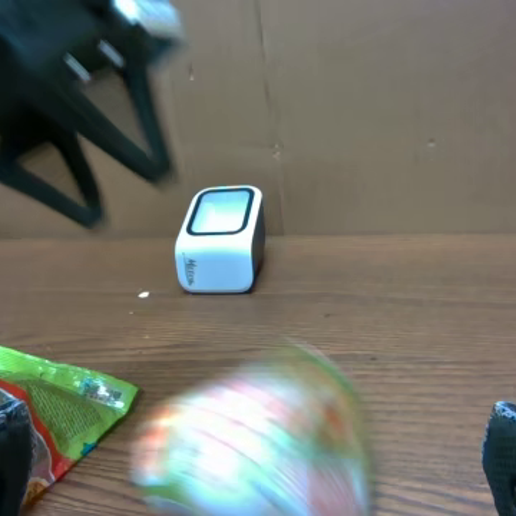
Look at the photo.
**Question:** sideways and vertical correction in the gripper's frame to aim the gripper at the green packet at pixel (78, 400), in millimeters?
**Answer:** 138 mm to the left and 177 mm down

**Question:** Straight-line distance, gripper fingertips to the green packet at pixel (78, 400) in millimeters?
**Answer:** about 303 mm

